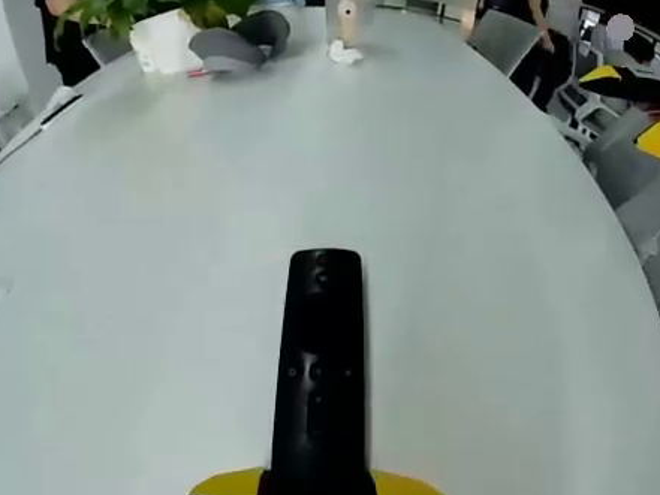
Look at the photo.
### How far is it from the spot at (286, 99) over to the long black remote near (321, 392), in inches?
12.1 in

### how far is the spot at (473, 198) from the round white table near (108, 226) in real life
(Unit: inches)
10.7 in

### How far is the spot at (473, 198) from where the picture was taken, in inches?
8.5 in

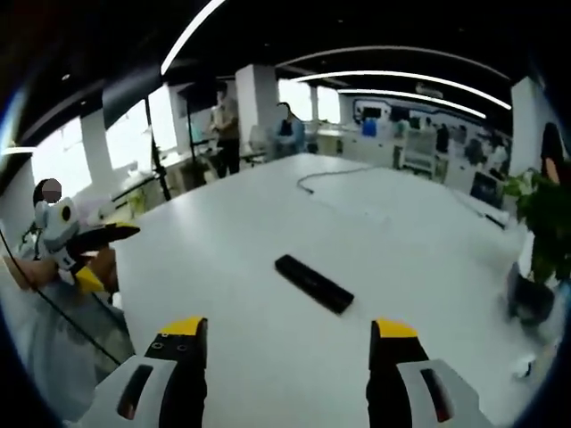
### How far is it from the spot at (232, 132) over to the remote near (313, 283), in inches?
96.1 in

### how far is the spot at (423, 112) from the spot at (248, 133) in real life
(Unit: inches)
174.0 in

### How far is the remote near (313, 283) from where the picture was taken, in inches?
11.0 in

